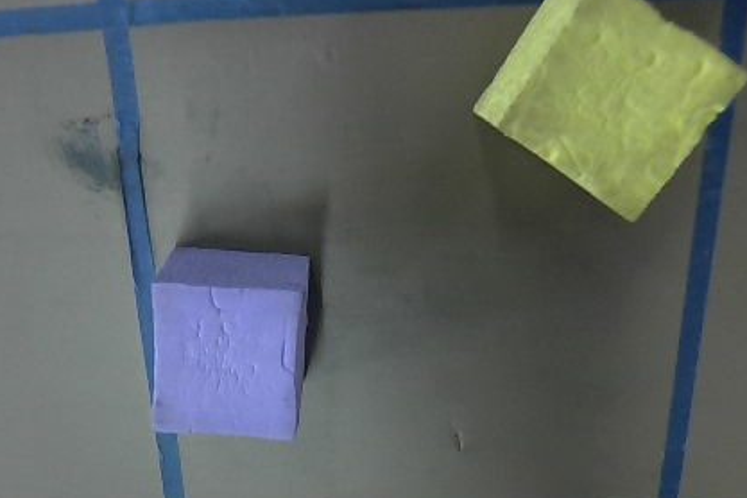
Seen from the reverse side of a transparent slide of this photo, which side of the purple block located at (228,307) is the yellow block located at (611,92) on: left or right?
left

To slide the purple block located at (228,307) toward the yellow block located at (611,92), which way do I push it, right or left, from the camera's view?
right

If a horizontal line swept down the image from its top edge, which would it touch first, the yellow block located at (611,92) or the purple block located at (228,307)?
the yellow block

